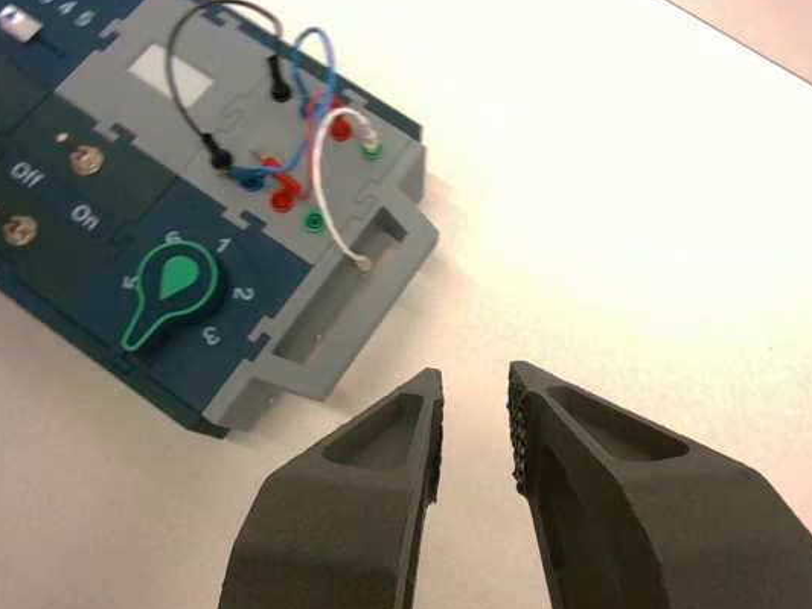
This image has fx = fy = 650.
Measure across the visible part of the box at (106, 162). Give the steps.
Real size ≈ 21.8 cm
Edge pixels: (11, 296), (222, 2)
Apparent size = sqrt((222 - 11)^2 + (296 - 2)^2) = 362 px
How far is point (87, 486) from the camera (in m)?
0.404
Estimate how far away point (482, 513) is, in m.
0.408
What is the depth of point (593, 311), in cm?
44.9
